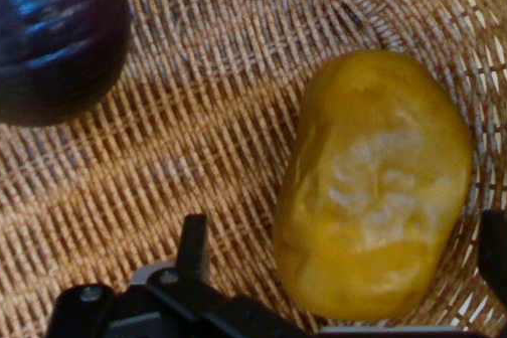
With respect to the image's vertical axis, is the yellow pepper displaced down or up from the dark purple onion? Answer: down
Direction check: does moving the yellow pepper to the dark purple onion mean going left or right in the image? Answer: left
I'm curious, is the yellow pepper narrower than 0.1m? Answer: yes
